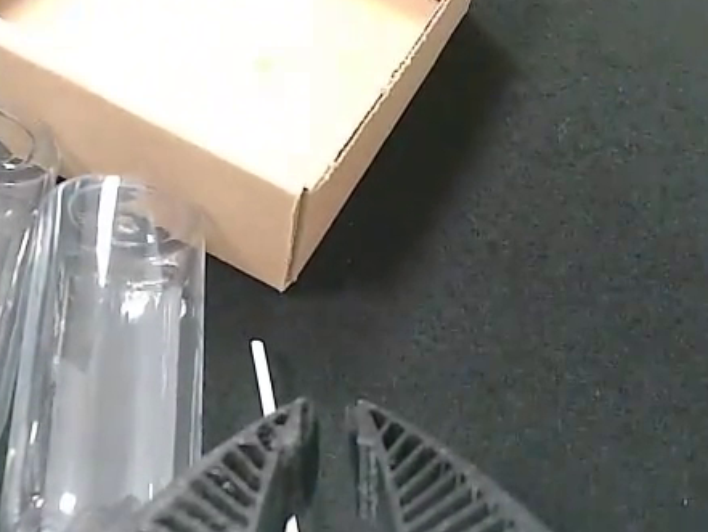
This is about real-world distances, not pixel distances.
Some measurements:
[request] Estimate the distance that separates pixel (392, 206) and pixel (93, 44).
[reply] They're about 4.6 inches apart.
[request] Could you estimate how far pixel (132, 296) is from the camera?
[reply] About 7.6 inches from the camera.
[request] How far from the camera would you say pixel (34, 465) is?
[reply] It's about 6.8 inches away.
[request] What distance is there between pixel (264, 71) and pixel (248, 460)?
[reply] It comes to 7.3 inches.
[request] Pixel (93, 44) closer than 30 inches to the lens? Write 1 for yes and 0 for no.
[reply] 1
[request] Find out if pixel (392, 206) is farther than 5 inches from the camera
Write 1 for yes and 0 for no.
[reply] 1
